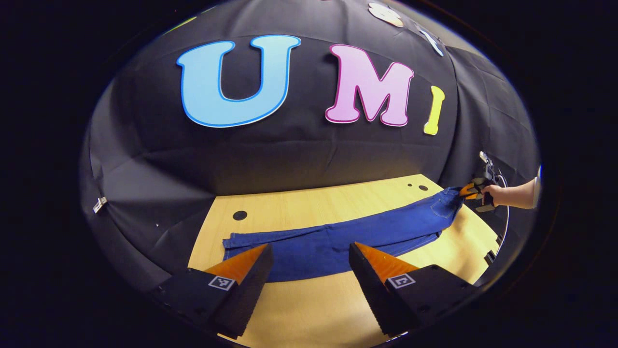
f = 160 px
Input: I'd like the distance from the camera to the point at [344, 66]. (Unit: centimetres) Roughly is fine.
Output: 32 cm.
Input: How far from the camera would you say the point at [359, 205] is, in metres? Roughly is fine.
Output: Depth: 0.53 m.
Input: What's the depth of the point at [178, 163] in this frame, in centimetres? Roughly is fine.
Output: It's about 37 cm away.
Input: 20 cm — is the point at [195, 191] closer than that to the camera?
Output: No
